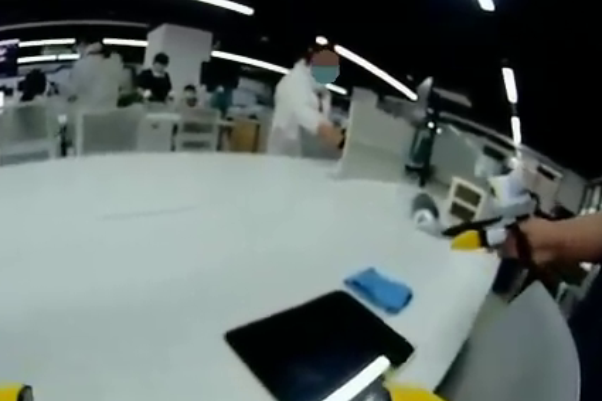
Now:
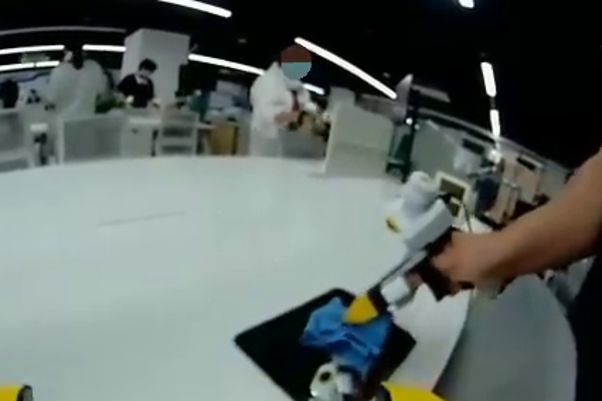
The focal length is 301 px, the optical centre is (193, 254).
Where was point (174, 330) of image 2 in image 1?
[170, 323]
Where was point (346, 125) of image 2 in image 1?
[363, 126]
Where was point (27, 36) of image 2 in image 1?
[49, 29]
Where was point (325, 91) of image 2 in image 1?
[347, 91]
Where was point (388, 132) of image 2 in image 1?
[409, 135]
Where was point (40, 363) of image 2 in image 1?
[39, 347]
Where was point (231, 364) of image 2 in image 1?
[223, 361]
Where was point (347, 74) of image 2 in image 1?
[370, 75]
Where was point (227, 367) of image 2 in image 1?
[219, 364]
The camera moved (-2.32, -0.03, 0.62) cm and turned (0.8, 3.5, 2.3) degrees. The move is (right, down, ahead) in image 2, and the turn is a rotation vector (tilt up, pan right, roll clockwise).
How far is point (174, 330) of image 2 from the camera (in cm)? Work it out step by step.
Match in image 1: (170, 323)
Lens distortion: small
Without the rotation = (170, 323) rotated by (-0.8, -3.5, -2.3) degrees = (154, 329)
Disparity in x = 154 - 174 = -20 px
Pixels from centre = 154 - 193 = -39 px
Depth = (focal length * move right - pixels from centre * move ahead) / disparity = (301 * (-2.32) - (-39) * 0.62) / (-20) = (-698.32 - (-24.18)) / (-20) = -674.14 / (-20) = 33.7 cm
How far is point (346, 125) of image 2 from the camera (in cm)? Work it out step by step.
Match in image 1: (363, 126)
Lens distortion: too large to triangulate
Estimated depth ~ 115.0 cm
